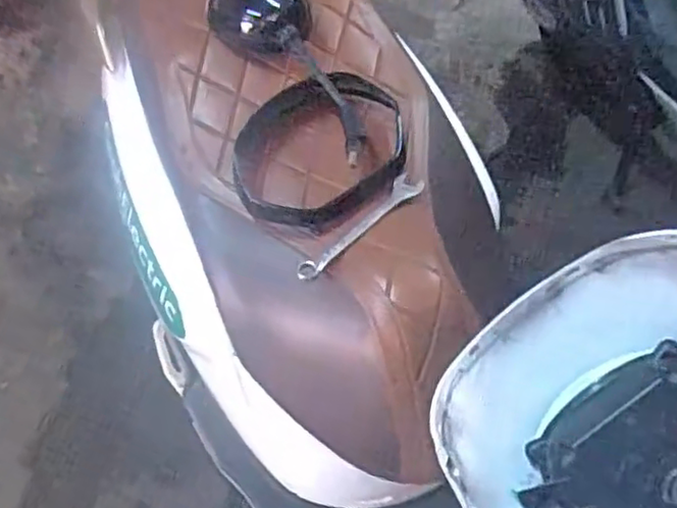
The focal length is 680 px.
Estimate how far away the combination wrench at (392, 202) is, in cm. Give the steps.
Edge pixels: (298, 279), (419, 181)
Physical size across the line of sight ≈ 15.4 cm
Apparent size = sqrt((419 - 298)^2 + (279 - 181)^2) = 156 px
Depth = focal length * physical size / apparent size = 680 * 15.4 / 156 = 67.1 cm
